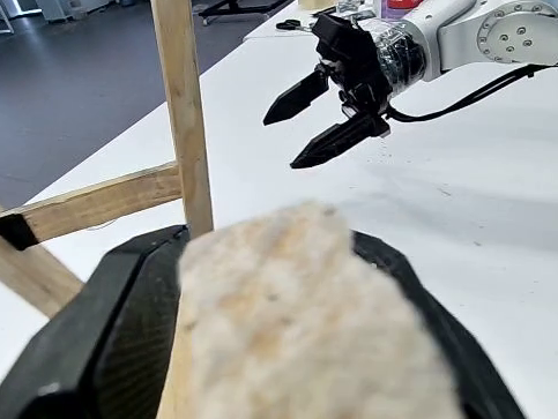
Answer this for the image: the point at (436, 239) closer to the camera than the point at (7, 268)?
no
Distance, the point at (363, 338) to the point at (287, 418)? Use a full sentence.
The vector from the point at (363, 338) to the point at (287, 418) has a length of 19 mm.
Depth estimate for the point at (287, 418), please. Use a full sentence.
From where the picture was taken, the point at (287, 418) is about 59 mm away.
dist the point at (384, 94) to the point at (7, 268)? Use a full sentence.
The point at (384, 94) and the point at (7, 268) are 312 mm apart.
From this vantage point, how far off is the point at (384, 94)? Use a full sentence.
The distance from the camera to the point at (384, 94) is 324 mm.
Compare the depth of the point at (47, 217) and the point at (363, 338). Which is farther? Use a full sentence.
Looking at the point at (47, 217) and the point at (363, 338), the one further back is the point at (47, 217).
